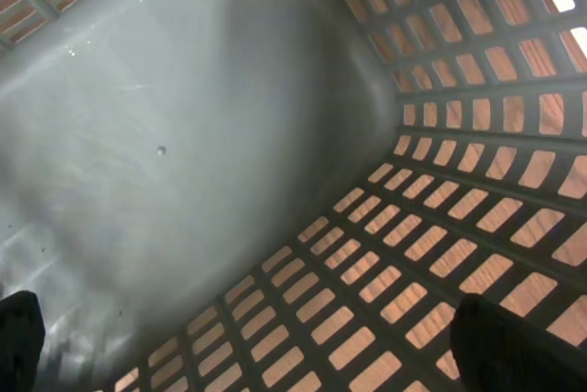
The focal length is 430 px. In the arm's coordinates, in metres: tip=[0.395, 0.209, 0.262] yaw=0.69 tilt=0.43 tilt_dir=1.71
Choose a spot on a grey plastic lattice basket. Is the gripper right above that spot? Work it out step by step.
Grey plastic lattice basket: pixel (271, 61)
Spot straight below the gripper: (167, 179)
Error right in the picture ≈ 0.080 m
Error up in the picture ≈ 0.091 m
Picture right, in the arm's axes = (cos(yaw), sin(yaw)) = (cos(0.69), sin(0.69)) = (0.771, 0.637)
Picture up, in the arm's axes = (-sin(yaw), cos(yaw)) = (-0.637, 0.771)
Move = error right × picture right + error up × picture up = 0.080 × (0.771, 0.637) + 0.091 × (-0.637, 0.771) = (0.004, 0.121) m
Target = tip + move = (0.395, 0.209) + (0.004, 0.121) = (0.399, 0.330) m
Distance to move = √(0.004² + 0.121²) = 0.121 m
Lined up (within 0.02 m)? 0.121 ≥ 0.02, so no
